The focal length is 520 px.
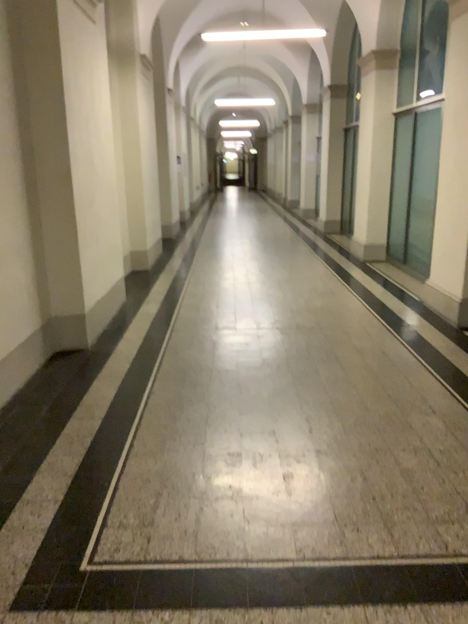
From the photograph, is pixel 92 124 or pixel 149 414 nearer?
pixel 149 414

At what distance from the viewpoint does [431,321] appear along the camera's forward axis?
4.86 metres

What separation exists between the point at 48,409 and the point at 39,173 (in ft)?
5.82

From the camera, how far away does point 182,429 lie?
3074 millimetres

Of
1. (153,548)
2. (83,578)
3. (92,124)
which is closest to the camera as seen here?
(83,578)

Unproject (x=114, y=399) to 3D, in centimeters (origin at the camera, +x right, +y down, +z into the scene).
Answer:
(-79, 63, 346)

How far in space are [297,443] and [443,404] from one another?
108cm

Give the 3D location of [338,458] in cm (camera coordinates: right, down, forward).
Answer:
(56, 81, 274)

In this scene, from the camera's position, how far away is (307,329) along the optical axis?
4812mm

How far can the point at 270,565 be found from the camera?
6.57 ft

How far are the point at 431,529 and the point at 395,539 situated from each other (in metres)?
0.18

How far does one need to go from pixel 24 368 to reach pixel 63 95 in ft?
6.86

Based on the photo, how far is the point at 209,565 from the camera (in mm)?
2010

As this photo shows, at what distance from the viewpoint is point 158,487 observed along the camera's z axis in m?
2.51

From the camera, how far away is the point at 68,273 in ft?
14.0

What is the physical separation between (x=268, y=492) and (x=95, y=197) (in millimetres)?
3255

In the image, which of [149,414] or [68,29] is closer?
[149,414]

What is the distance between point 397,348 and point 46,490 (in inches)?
115

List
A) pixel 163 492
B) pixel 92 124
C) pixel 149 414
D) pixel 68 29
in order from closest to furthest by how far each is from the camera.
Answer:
pixel 163 492 → pixel 149 414 → pixel 68 29 → pixel 92 124

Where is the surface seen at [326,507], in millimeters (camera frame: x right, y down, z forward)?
(422, 910, 2350)

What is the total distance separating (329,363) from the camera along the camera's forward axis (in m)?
4.03

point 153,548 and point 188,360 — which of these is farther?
point 188,360

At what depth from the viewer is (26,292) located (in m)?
3.70
